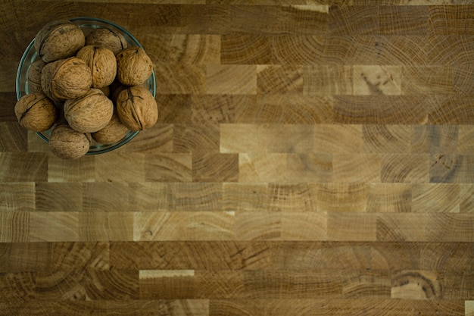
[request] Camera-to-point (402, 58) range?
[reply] Looks like 52.2cm.
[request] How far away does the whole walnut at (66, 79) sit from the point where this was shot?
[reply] 40.5cm.
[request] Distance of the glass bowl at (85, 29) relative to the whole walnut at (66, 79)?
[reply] Approximately 8.2cm.
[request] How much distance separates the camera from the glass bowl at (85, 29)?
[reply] Approximately 46.9cm.
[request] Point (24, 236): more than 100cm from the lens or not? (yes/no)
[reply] No
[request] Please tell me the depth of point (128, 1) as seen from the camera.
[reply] Somewhere near 51.0cm.
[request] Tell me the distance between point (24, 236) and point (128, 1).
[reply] Looks like 24.1cm.
